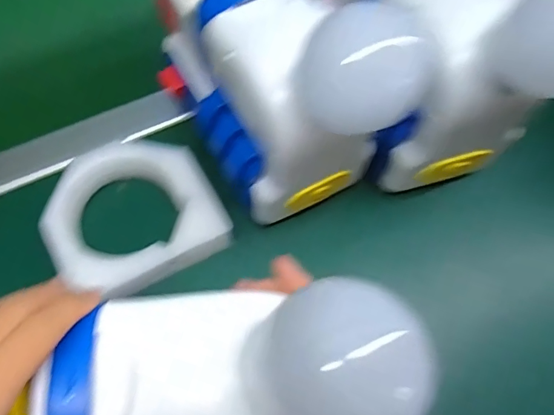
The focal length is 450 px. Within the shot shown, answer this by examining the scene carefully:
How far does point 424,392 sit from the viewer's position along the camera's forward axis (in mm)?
161

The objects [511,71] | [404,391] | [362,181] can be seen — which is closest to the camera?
[404,391]

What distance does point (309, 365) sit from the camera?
0.156 meters

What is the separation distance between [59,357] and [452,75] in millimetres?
269

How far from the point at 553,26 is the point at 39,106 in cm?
43.4

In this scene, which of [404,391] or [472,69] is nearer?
[404,391]

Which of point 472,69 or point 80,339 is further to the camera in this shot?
point 472,69

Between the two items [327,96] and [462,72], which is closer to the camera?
[327,96]

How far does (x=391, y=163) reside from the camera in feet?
1.150

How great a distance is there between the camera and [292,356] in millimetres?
158

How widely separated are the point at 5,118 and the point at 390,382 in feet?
1.442

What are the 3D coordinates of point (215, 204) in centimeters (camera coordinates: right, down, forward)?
(-4.8, -0.3, 33.6)

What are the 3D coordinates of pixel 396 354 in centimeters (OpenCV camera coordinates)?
(4.0, 5.1, 16.1)

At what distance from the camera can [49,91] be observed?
44.1 centimetres

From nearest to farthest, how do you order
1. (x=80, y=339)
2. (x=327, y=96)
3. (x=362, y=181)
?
(x=80, y=339) → (x=327, y=96) → (x=362, y=181)

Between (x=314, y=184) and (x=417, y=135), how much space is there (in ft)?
0.253

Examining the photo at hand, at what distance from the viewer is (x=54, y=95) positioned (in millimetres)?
446

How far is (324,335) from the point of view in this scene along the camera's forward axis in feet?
0.519

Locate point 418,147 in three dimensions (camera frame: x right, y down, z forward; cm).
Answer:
(9.8, -4.2, 33.0)

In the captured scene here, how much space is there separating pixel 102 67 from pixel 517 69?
1.256 feet

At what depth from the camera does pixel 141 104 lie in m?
0.412

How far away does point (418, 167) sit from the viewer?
346mm

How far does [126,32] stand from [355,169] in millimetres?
291
